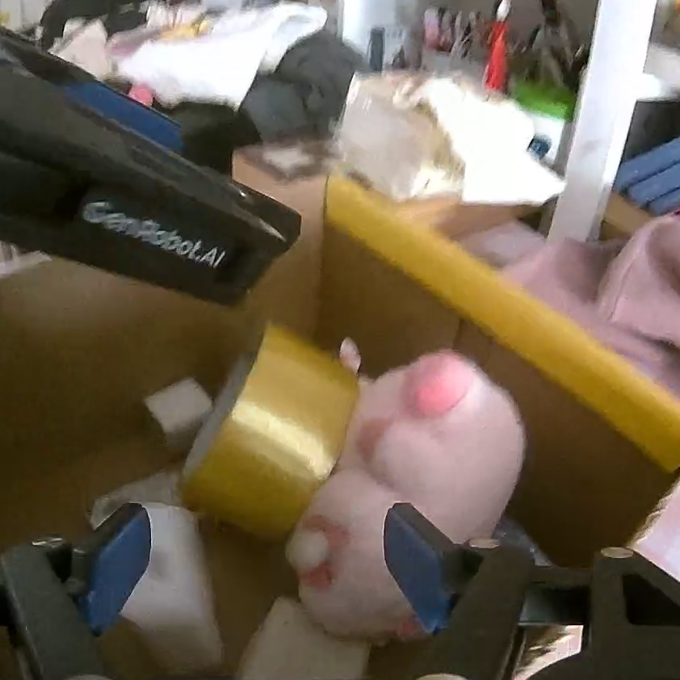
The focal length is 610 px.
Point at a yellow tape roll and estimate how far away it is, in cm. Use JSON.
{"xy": [277, 441], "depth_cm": 21.3}
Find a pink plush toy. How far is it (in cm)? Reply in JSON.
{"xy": [414, 473], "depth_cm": 18.7}
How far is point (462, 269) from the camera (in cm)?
23.3
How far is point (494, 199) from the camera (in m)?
0.341
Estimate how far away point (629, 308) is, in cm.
33.6
